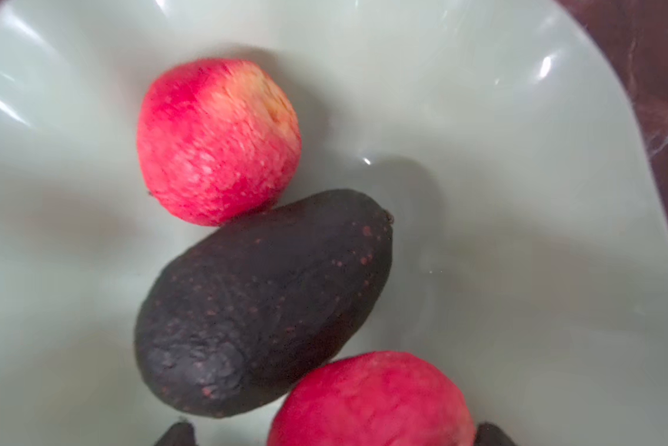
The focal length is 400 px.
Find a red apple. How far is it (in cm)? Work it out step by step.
Position in the image: (220, 134)
Edge pixels: (140, 165), (295, 113)
Apparent size = sqrt((295 - 140)^2 + (165 - 113)^2) = 163 px
Actual size: about 5.3 cm
Distance from the camera = focal length * actual size / apparent size = 400 * 5.3 / 163 = 13.0 cm
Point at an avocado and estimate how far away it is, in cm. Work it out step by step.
Position in the image: (263, 299)
Edge pixels: (147, 383), (390, 215)
Apparent size = sqrt((390 - 147)^2 + (383 - 215)^2) = 295 px
Actual size: about 9.0 cm
Distance from the camera = focal length * actual size / apparent size = 400 * 9.0 / 295 = 12.2 cm
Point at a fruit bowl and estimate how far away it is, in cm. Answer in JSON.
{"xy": [459, 98], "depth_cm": 13.2}
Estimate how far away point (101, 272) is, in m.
0.16
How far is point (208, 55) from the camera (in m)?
0.15
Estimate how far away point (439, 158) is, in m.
0.15
